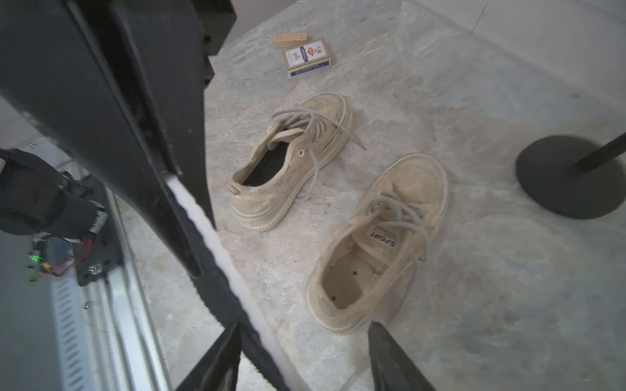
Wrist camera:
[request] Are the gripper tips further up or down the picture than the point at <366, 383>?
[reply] Up
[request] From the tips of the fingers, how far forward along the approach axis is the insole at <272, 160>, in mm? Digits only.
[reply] 247
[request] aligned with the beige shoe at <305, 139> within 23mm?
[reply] No
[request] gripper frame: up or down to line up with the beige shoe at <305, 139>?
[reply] up
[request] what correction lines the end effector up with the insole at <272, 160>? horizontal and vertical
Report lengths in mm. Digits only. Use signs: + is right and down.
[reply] [-47, -2]
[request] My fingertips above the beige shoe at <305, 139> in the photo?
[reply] No
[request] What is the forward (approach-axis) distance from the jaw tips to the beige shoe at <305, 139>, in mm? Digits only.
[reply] 225
